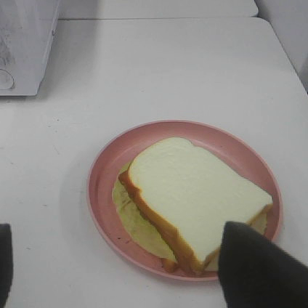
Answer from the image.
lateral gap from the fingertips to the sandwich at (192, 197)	3in to the right
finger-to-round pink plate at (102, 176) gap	12in
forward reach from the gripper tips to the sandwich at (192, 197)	9in
